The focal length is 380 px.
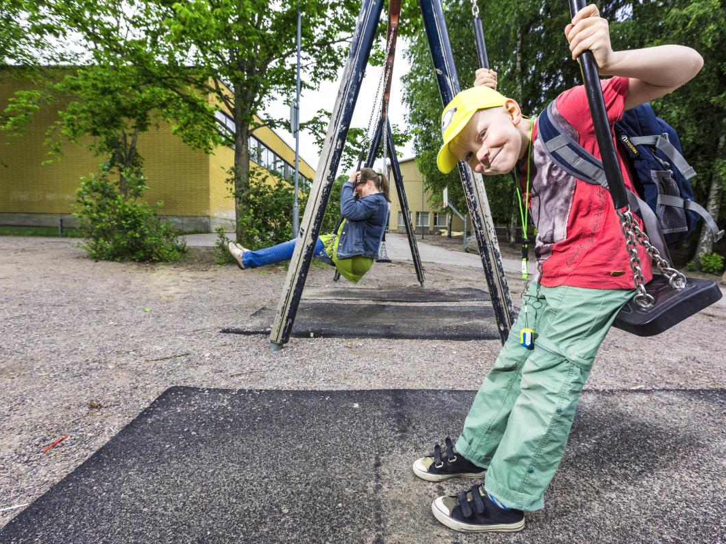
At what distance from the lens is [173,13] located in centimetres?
752

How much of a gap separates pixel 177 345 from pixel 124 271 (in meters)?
4.27

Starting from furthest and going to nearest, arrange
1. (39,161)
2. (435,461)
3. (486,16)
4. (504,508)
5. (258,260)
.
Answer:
(39,161), (486,16), (258,260), (435,461), (504,508)

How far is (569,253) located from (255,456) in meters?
1.52

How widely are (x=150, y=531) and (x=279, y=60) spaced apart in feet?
30.2

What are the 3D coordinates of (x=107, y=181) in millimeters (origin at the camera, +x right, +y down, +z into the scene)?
(-4760, -1686, 7292)

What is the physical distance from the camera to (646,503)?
139 cm

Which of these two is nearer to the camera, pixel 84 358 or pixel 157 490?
pixel 157 490

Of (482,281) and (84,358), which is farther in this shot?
(482,281)

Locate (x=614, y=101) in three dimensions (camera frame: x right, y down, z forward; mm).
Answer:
(802, -542, 1174)

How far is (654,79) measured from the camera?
3.58 ft

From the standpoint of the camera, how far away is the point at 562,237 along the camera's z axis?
1333 millimetres

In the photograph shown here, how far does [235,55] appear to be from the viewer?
7.75 metres

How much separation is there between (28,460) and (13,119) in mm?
12308

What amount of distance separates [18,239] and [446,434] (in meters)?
14.7

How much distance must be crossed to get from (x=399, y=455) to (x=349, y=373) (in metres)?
0.97

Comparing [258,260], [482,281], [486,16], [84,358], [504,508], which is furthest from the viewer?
[486,16]

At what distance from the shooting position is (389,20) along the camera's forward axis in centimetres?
354

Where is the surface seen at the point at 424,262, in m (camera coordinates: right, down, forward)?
(1.71, -0.27, 10.41)

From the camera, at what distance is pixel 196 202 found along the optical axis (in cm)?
1703

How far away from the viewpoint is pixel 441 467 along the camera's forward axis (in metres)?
1.55

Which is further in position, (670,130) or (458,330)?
(458,330)

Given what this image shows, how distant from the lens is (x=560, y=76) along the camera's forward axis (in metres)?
13.2
